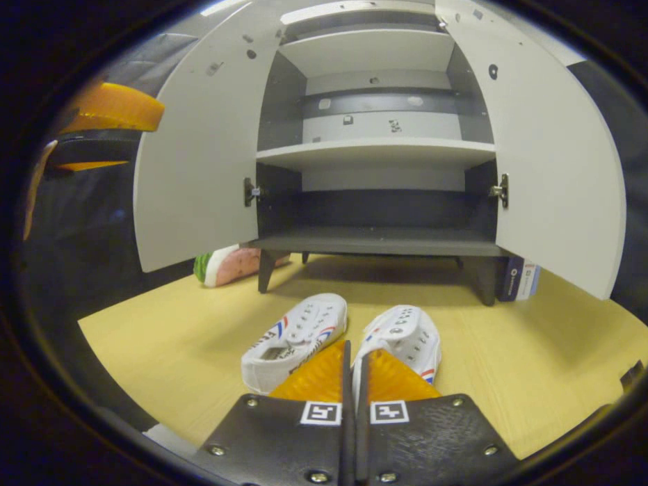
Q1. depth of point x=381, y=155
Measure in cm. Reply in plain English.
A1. Around 40.4 centimeters.

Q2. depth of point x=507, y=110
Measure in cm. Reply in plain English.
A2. Around 19.4 centimeters.

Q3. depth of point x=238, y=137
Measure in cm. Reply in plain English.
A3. Around 34.7 centimeters.

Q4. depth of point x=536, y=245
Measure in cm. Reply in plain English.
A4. Around 18.2 centimeters.

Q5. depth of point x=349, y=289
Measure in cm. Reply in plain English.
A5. Around 47.6 centimeters.

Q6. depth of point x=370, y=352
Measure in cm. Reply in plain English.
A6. Around 12.2 centimeters.

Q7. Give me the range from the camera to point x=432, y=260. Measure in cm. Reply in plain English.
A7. About 66.5 centimeters from the camera.

